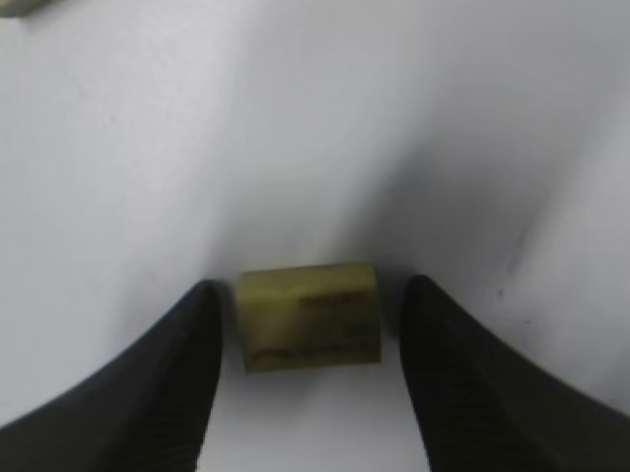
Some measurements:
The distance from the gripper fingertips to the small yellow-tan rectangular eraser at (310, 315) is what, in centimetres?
1.6 centimetres
